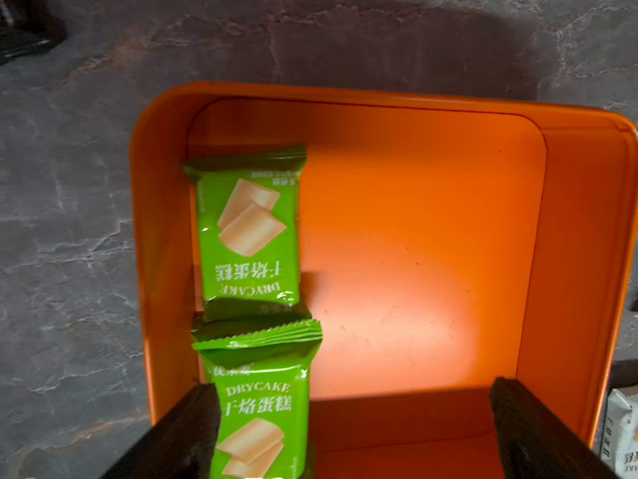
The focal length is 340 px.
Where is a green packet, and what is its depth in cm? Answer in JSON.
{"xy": [248, 187], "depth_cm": 14.8}
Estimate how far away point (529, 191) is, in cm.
18.7
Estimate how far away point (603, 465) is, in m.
0.064
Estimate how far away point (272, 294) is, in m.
0.158
